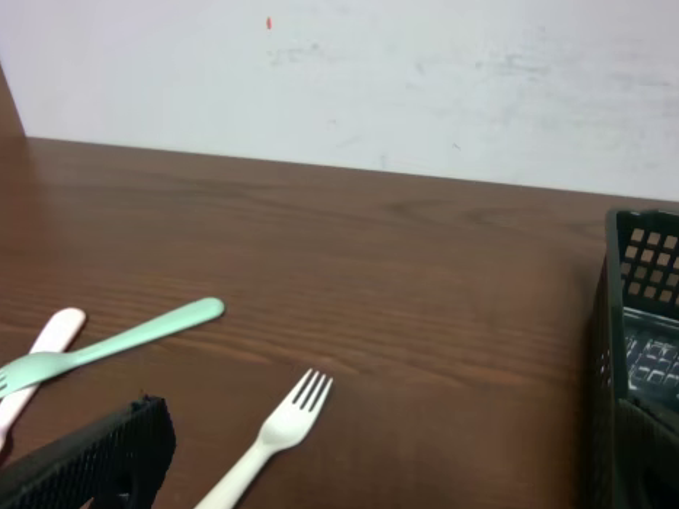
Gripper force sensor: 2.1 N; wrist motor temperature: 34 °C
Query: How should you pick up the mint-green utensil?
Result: Grip it gently across its handle, without disturbing the white utensil it crosses.
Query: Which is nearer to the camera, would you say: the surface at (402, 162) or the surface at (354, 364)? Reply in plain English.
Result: Of the surface at (402, 162) and the surface at (354, 364), nearest the camera position is the surface at (354, 364).
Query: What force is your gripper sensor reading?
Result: My gripper force sensor reads 2.1 N.
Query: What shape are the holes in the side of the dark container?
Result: They are roughly square.
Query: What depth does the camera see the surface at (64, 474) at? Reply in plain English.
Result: The distance between the camera and the surface at (64, 474) comes out to 0.072 m.
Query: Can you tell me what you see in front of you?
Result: I see a brown wood-grain table with white and mint-green utensils on the left, a dark basket with holes in its side on the right, and a pale wall behind.
